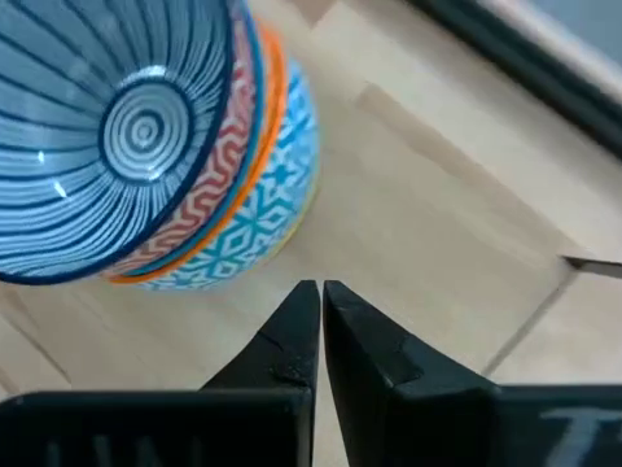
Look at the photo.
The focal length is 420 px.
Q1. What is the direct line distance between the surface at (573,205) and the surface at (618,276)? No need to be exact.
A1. 5 centimetres

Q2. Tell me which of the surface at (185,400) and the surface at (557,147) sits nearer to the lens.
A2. the surface at (185,400)

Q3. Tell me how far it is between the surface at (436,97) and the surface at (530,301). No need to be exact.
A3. 14 centimetres

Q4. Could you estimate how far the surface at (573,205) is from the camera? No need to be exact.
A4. 26 centimetres

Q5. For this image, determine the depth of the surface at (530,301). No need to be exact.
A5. 25 centimetres

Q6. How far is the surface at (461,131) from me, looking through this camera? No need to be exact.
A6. 27 centimetres

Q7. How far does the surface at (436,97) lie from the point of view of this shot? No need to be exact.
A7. 27 centimetres

